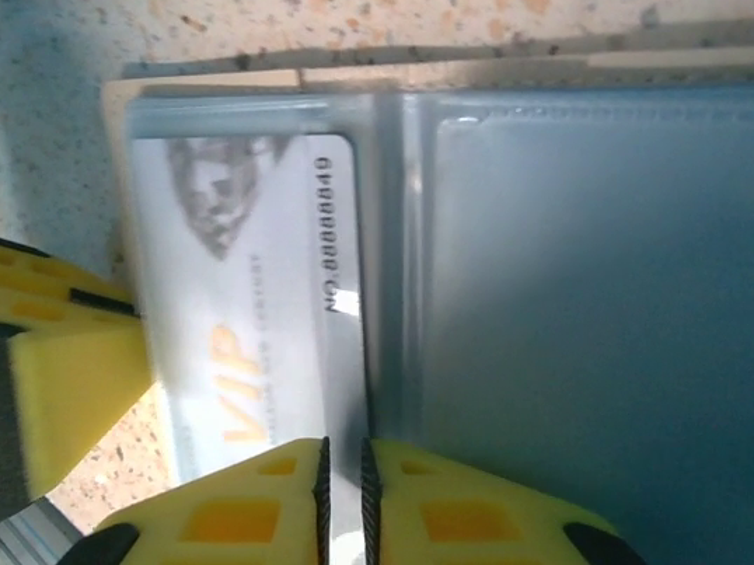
[INFO] Euclidean distance to the credit card located at (254, 300) from fingertips (cm): 3
